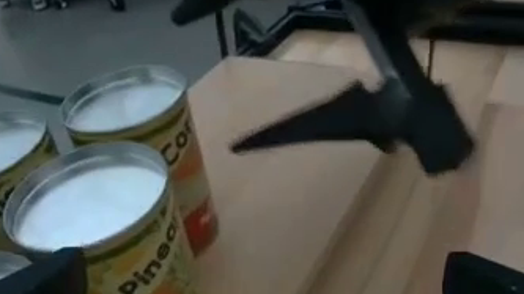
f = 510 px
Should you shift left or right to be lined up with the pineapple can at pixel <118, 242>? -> left
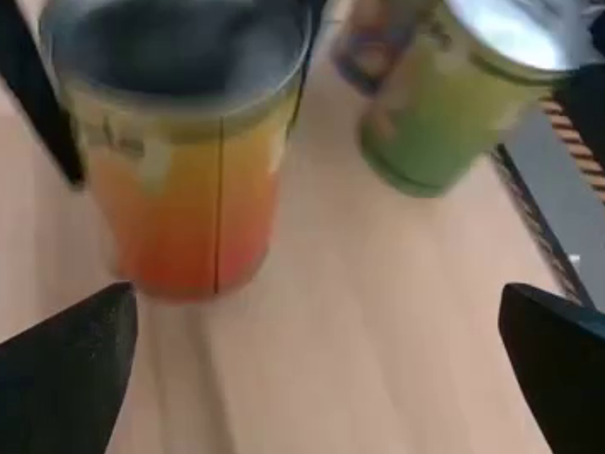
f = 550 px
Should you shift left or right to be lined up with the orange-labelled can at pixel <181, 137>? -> left
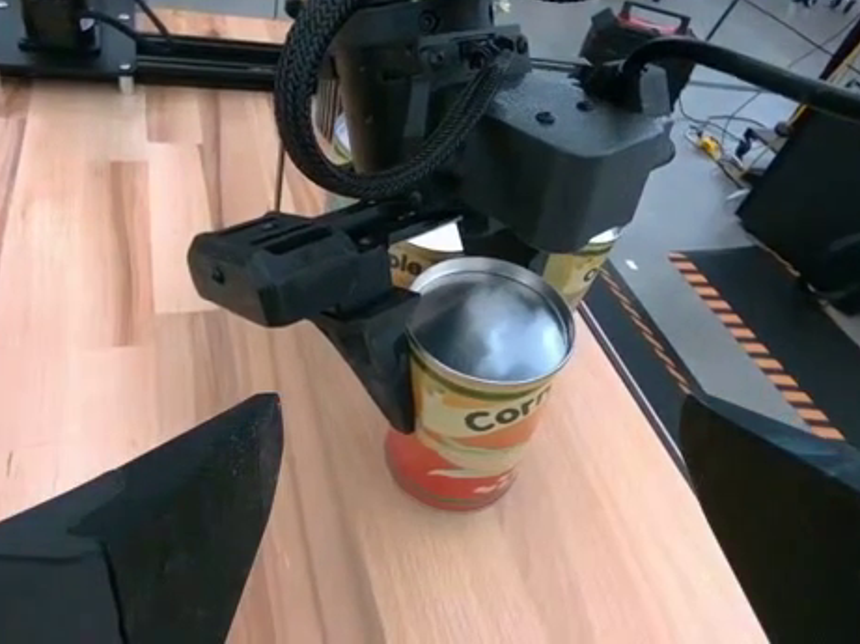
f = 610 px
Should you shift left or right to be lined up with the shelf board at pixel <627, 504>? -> right
